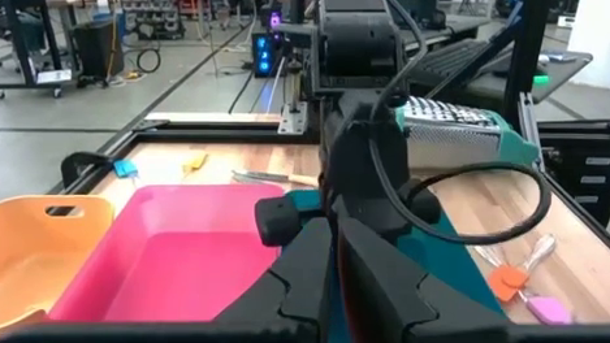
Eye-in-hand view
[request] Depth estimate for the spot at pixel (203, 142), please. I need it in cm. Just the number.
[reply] 86.0
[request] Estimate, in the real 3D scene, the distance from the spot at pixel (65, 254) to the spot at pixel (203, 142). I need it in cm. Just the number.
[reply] 39.5
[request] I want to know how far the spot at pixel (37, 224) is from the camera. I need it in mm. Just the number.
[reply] 501
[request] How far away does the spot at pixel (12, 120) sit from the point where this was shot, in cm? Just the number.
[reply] 315.7
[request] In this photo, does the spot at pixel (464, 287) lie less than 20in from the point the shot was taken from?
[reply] Yes
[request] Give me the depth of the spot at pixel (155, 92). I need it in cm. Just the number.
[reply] 366.5
